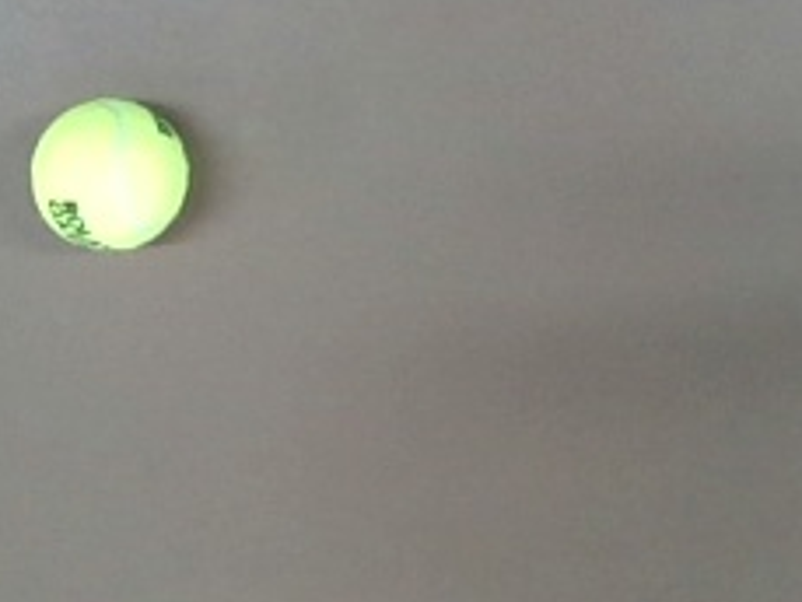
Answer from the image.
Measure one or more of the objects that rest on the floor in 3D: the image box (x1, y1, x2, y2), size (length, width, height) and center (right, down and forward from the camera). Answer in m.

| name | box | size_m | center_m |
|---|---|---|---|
| yellow tennis ball | [32, 98, 189, 252] | [0.064, 0.063, 0.061] | [-0.127, -0.059, 0.605] |

